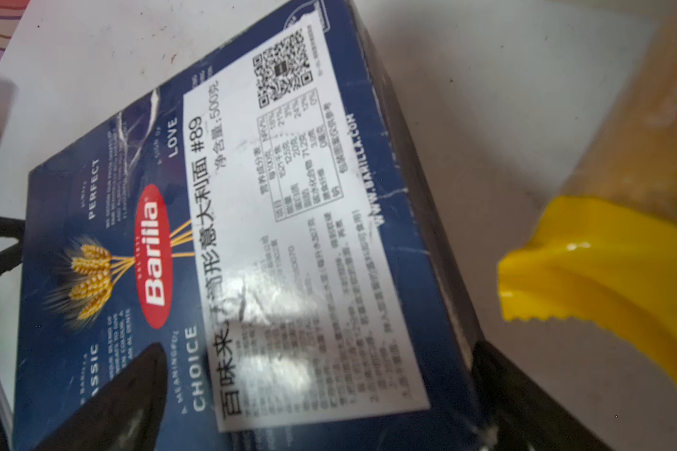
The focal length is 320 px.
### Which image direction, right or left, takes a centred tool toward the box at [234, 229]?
Left.

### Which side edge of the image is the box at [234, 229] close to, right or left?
Left.

